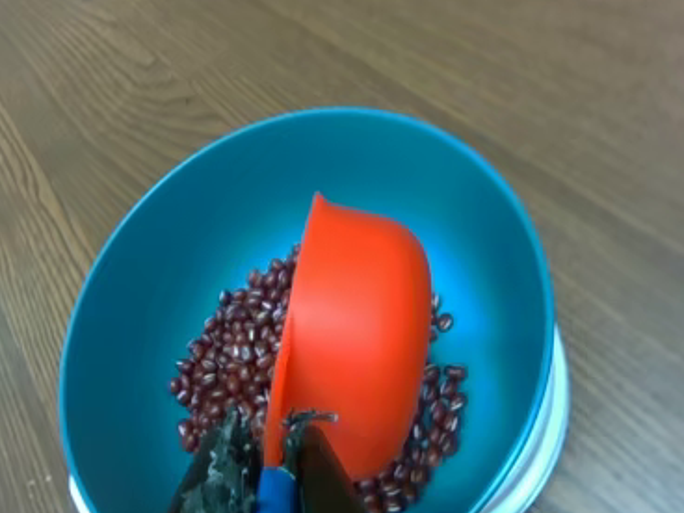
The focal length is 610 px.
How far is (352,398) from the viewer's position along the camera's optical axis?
0.114 metres

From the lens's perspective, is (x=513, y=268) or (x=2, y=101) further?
(x=2, y=101)

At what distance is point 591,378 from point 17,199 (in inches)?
15.51

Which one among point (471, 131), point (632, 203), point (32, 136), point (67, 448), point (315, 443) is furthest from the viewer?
point (32, 136)

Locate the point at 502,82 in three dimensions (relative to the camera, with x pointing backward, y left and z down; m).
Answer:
(-0.345, -0.090, -0.098)

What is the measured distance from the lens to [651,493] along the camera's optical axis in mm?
233

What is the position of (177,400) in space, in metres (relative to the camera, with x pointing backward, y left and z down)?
(-0.248, 0.069, 0.060)

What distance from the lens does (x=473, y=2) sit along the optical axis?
0.383 m

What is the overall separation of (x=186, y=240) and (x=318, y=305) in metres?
0.155

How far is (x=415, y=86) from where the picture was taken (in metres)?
0.364

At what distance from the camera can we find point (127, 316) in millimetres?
239

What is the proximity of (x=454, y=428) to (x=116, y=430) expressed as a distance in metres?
0.122

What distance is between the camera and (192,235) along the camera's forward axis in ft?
0.841

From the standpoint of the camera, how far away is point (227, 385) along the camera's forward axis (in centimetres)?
24.4

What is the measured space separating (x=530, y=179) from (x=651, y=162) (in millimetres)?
54

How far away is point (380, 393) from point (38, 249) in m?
0.353

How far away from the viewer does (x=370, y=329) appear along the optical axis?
0.116m

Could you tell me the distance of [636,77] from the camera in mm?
321

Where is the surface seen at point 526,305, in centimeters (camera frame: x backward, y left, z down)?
(-19.2, -5.6, 1.5)

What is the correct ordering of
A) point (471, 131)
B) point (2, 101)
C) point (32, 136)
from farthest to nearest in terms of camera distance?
point (2, 101) → point (32, 136) → point (471, 131)

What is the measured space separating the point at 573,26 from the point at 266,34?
20.6cm

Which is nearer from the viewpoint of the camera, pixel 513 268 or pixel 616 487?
pixel 513 268

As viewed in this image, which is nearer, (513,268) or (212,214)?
(513,268)
